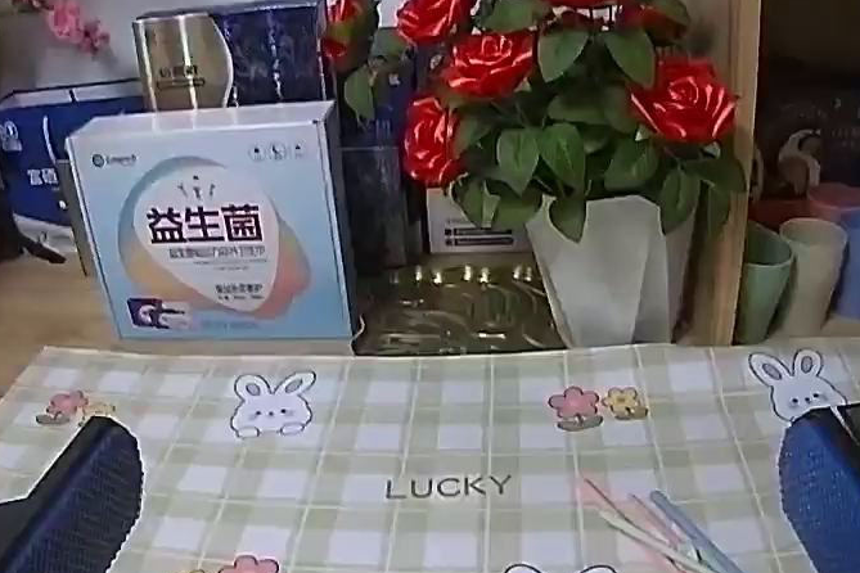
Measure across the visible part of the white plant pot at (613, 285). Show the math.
Physical span ≈ 13.0 cm
Edges: (542, 277), (686, 265)
Apparent span = √((686 − 542)² + (277 − 265)²) = 144 px
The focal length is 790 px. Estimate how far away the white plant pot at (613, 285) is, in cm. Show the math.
Distance from the camera = focal length × physical span / apparent span = 790 × 13.0 / 144 = 71.3 cm
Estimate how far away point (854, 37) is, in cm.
90.9
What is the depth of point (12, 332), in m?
0.83
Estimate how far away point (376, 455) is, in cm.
59.1
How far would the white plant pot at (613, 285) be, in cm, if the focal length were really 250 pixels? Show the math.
Distance from the camera = focal length × physical span / apparent span = 250 × 13.0 / 144 = 22.6 cm
